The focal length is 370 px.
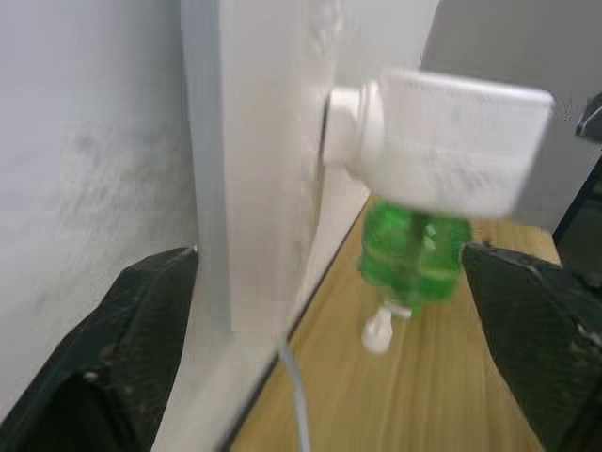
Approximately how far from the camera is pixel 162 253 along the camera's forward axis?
3.42 inches

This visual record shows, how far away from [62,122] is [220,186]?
0.036m

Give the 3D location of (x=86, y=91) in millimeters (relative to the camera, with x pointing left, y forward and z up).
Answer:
(47, 82, 29)

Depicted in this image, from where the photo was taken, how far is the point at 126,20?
0.264ft

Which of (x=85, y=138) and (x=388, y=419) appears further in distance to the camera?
(x=388, y=419)

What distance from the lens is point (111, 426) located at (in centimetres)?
6.0

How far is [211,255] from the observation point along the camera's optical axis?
0.104 m

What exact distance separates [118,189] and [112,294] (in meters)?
0.037

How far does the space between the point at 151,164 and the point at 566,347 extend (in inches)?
4.00

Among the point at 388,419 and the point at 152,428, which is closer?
the point at 152,428

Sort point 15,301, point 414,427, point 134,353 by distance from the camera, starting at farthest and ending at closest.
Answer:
1. point 414,427
2. point 15,301
3. point 134,353

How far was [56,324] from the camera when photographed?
0.096m

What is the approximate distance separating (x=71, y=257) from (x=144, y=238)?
2.0 centimetres

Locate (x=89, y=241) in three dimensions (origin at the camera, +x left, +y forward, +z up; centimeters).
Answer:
(5.5, 9.7, -0.4)

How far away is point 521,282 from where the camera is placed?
0.075 m

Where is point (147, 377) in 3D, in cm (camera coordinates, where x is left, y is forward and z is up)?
(2.8, 6.8, -2.8)

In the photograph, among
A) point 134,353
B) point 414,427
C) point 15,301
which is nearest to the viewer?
point 134,353

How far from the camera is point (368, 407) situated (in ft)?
1.013

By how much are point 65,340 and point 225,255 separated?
0.146 ft

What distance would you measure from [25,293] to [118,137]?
42 mm

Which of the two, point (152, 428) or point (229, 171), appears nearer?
point (152, 428)

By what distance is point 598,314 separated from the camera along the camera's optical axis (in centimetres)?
6.2

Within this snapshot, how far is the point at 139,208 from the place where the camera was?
10.5 cm
